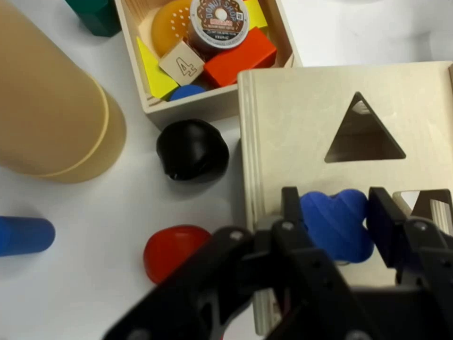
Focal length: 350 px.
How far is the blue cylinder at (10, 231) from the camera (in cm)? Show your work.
Physical span ≈ 2.9 cm
Edge pixels: (10, 216), (10, 256)
Apparent span = 256 − 216 = 40 px
Depth = focal length × physical span / apparent span = 350 × 2.9 / 40 = 25.4 cm
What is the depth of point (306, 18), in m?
0.361
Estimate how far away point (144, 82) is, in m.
0.280
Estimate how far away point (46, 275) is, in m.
0.301
